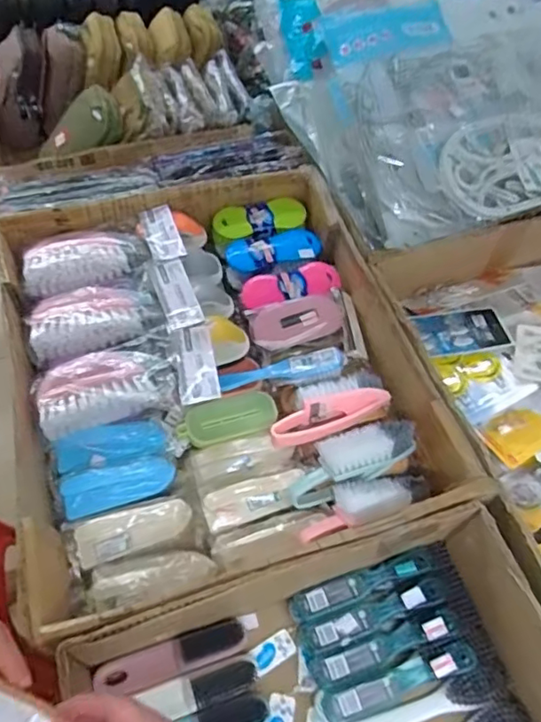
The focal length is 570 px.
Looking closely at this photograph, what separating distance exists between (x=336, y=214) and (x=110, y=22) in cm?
52.9

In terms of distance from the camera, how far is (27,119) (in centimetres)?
101.3

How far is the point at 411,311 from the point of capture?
2.860 feet

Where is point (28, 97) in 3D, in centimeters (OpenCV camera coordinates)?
(-41.5, -45.3, 98.0)

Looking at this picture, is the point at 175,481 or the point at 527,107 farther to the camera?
the point at 527,107

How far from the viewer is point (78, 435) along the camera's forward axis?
71.0 centimetres

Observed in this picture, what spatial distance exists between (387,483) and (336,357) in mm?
179

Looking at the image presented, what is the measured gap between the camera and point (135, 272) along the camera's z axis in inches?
31.86

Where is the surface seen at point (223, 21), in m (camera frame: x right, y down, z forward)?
(-0.095, -0.691, 1.166)

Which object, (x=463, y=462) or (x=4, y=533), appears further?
(x=4, y=533)

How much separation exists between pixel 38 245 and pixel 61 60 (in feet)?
1.21

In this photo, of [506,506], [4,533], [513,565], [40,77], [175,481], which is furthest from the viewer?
[4,533]

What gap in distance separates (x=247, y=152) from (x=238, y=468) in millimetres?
525

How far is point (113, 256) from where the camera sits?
2.656ft

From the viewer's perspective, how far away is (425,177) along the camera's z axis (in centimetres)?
83.7

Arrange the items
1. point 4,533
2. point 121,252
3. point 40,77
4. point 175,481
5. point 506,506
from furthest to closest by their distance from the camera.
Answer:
point 4,533
point 40,77
point 121,252
point 175,481
point 506,506

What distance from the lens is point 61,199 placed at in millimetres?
874

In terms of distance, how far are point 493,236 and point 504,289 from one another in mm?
83

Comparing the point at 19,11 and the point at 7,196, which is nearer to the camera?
the point at 7,196

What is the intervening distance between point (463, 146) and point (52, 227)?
0.61 meters

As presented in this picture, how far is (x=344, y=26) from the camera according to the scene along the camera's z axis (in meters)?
0.83

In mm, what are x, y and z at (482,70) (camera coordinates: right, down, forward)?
(332, -454, 897)

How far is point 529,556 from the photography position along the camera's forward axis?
0.61 metres
